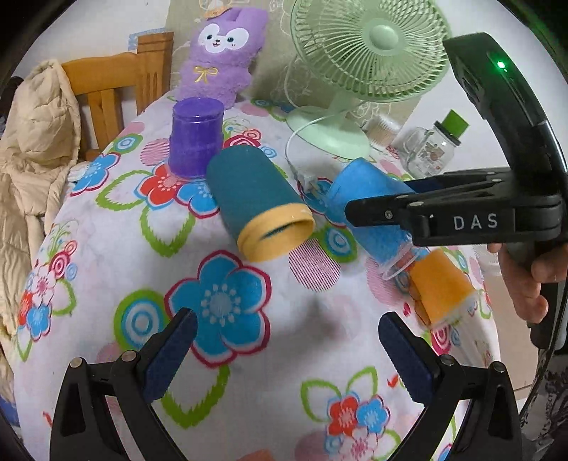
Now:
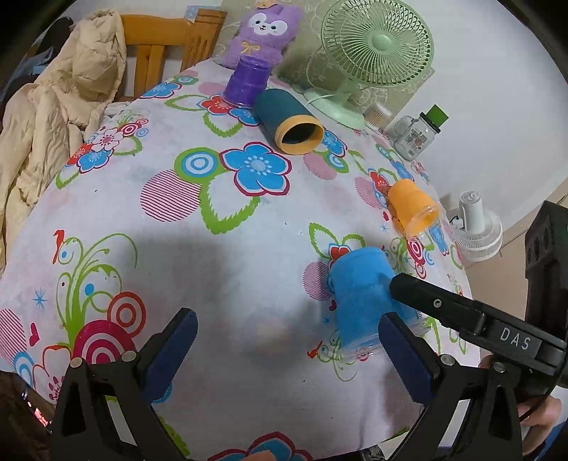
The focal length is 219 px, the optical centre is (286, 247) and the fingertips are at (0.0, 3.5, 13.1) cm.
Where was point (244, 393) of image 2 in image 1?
out of view
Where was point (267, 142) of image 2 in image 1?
[232, 245]
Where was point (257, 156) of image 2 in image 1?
[218, 285]
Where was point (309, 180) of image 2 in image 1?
[298, 303]
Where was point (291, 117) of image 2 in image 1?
[261, 216]
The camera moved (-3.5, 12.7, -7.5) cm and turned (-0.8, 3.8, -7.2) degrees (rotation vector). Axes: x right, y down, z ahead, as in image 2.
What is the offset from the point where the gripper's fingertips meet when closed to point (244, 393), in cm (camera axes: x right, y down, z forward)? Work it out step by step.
Match in image 1: out of view, so can't triangulate
Estimated depth: about 12.3 cm
Right of the camera: about -2.8 cm
Down from the camera: about 9.9 cm
From the fingertips = (right, down, depth) - fingertips = (-2.8, 9.9, 12.3) - (0.0, 3.5, 13.1) = (-2.8, 6.4, -0.8) cm
Between the fingers? no
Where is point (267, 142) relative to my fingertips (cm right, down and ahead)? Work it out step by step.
Match in image 1: (232, 245)
Lens distortion: too large to triangulate
Estimated depth: about 26.3 cm
Right of the camera: about -2.5 cm
Down from the camera: about -13.8 cm
From the fingertips = (right, down, depth) - fingertips = (-2.5, -13.8, 26.3) - (0.0, 3.5, 13.1) = (-2.5, -17.3, 13.2) cm
Between the fingers? no
